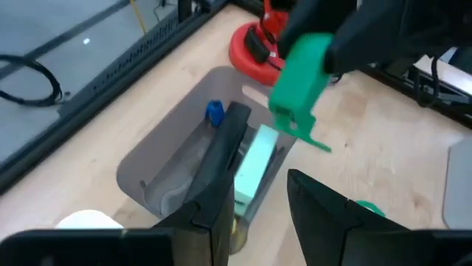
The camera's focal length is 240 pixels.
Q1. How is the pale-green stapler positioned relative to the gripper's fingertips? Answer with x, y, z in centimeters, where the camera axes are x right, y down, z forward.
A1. [0.6, 1.4, 16.8]

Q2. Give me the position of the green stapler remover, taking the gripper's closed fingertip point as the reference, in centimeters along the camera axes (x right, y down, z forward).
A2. [1.4, -4.0, -1.7]

